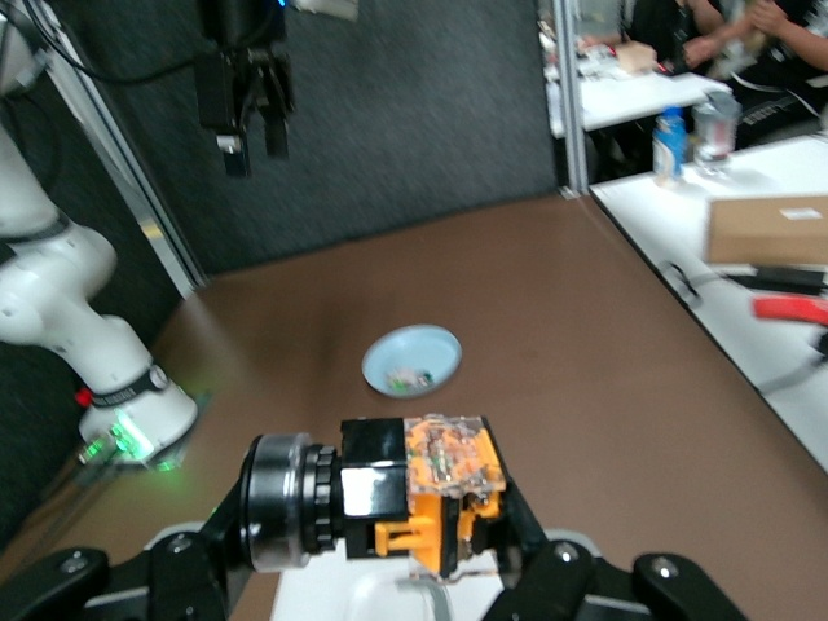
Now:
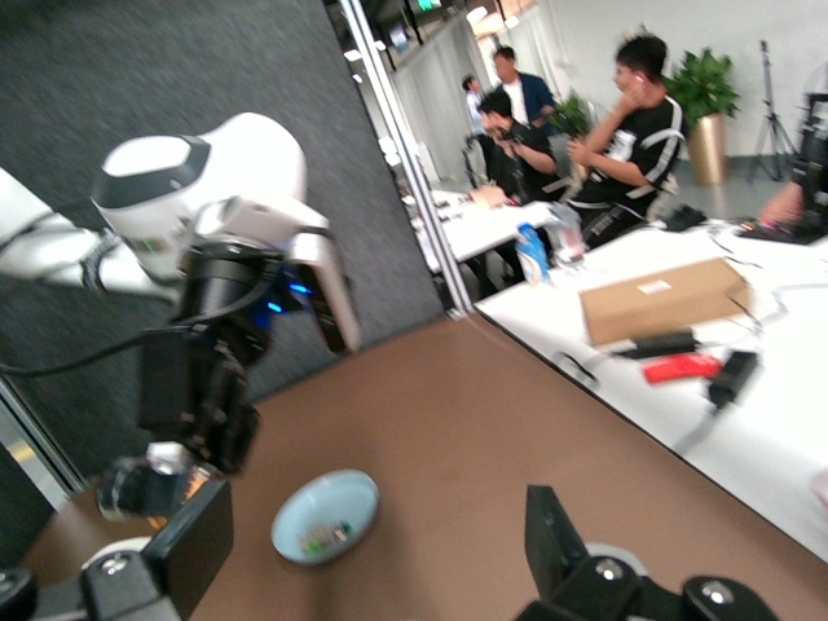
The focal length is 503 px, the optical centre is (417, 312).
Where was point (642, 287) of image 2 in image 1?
[785, 211]
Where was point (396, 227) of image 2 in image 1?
[528, 85]
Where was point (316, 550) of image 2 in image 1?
[400, 388]
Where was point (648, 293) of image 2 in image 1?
[791, 218]
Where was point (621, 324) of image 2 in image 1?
[747, 246]
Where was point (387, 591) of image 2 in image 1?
hidden
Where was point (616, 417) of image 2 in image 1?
[708, 341]
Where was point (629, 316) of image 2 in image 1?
[759, 239]
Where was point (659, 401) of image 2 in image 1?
[759, 337]
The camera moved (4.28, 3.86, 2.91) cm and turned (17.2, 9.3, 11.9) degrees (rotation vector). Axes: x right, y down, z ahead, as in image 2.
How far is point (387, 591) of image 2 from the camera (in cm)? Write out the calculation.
In image 1: hidden, so can't triangulate
Estimated depth ≈ 65.6 cm
